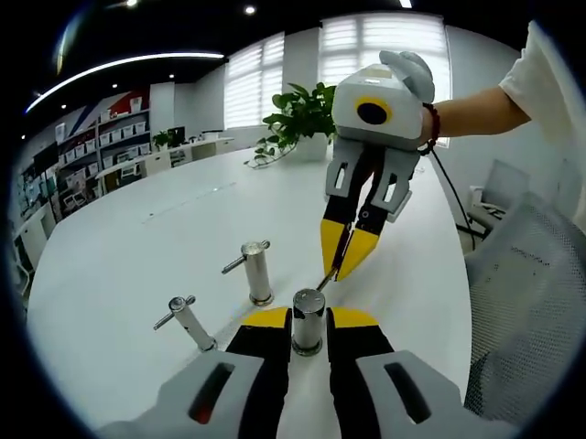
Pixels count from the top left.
- whats closer to the camera the thin cotter pin at (328, 275) or the spot at (282, 203)
[1] the thin cotter pin at (328, 275)
[2] the spot at (282, 203)
- [1]
- I'd like to know which is nearer the camera: the spot at (415, 156) or the spot at (310, 64).
[1] the spot at (310, 64)
[2] the spot at (415, 156)
- [2]
- Is the spot at (209, 295) less than 85 millimeters out from the lens?
[1] No
[2] Yes
- [1]
